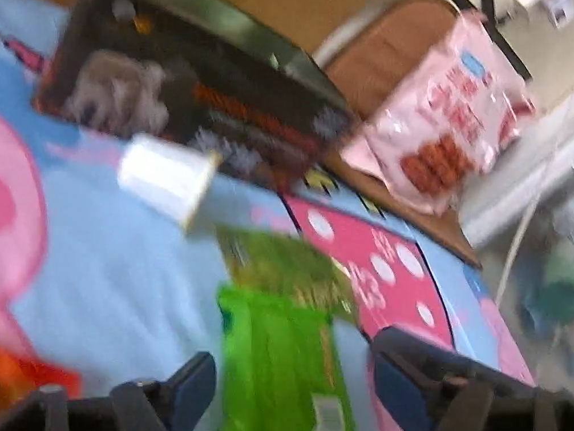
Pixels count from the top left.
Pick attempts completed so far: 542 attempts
Work out whether the pink bag located at (x=439, y=120) or the green packet located at (x=283, y=372) is the more distant one. pink bag
Is the dark box located at (x=189, y=97) nearer the camera than the white cup located at (x=166, y=180), or is it the reverse? white cup
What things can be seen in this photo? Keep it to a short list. Dark box, white cup, green packets, pink bag, printed cover, gripper jaws
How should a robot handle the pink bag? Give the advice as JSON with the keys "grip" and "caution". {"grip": "pinch the bag gently by an edge", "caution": "avoid squeezing hard, as the bag could tear or its contents could be crushed"}
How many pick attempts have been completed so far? 542 attempts
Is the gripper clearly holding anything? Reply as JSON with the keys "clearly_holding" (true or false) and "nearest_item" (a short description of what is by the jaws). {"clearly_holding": false, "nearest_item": "bright green packet"}
What's the minimum gripper opening that fits around the white cup located at (x=166, y=180) (centimeters)? Digits only. 3.3
